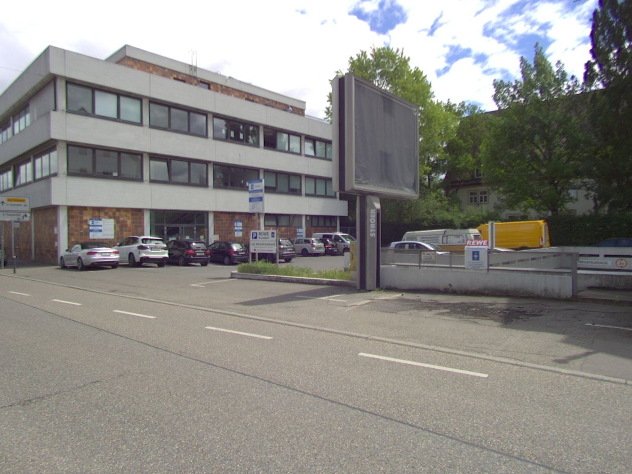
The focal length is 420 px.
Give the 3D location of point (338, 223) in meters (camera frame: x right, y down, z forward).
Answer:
(2.28, -1.39, 43.59)

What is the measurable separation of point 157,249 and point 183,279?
7.34 m

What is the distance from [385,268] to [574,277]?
4211 millimetres

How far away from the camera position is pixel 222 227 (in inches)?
1272

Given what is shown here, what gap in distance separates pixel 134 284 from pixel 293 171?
82.6ft

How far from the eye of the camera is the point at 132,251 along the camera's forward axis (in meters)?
21.4

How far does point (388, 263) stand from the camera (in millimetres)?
11720

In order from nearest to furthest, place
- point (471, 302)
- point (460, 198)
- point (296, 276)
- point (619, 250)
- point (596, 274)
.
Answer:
1. point (471, 302)
2. point (596, 274)
3. point (296, 276)
4. point (619, 250)
5. point (460, 198)

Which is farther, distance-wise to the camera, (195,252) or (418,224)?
(418,224)

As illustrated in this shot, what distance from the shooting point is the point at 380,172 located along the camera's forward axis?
11730 mm

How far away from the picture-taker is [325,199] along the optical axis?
42.0 meters

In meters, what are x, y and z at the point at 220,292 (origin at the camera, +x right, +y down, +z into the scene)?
(-2.64, 1.49, 11.47)

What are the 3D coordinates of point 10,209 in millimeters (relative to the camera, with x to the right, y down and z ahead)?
(-16253, -1419, 21154)

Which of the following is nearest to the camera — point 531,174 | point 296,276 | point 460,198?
point 296,276

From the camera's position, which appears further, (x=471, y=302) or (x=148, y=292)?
(x=148, y=292)

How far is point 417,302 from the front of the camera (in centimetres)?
925

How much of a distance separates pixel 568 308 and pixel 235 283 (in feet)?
29.5

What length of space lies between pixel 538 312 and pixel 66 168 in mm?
24922

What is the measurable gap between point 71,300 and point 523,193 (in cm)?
3496

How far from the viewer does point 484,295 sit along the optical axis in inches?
394

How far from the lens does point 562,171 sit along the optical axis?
33942mm

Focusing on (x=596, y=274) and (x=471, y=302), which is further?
(x=596, y=274)

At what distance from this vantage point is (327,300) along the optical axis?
980 centimetres
